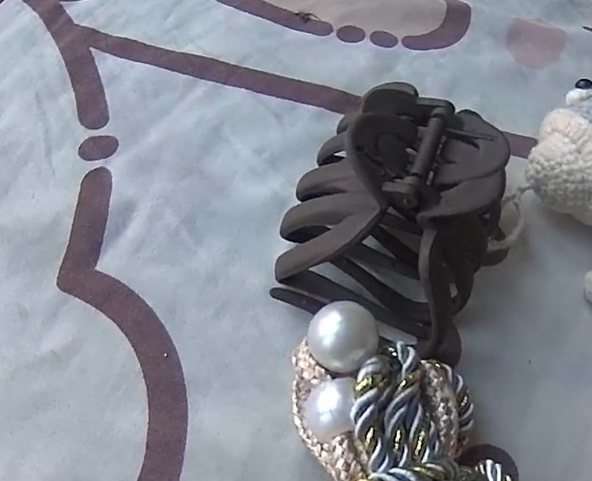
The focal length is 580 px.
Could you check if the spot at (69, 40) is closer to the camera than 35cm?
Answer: yes
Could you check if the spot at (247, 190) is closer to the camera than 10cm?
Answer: no
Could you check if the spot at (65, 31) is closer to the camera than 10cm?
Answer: no
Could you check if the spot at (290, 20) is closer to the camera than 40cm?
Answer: yes
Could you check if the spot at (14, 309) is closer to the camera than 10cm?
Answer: no
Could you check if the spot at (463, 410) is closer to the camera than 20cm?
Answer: yes
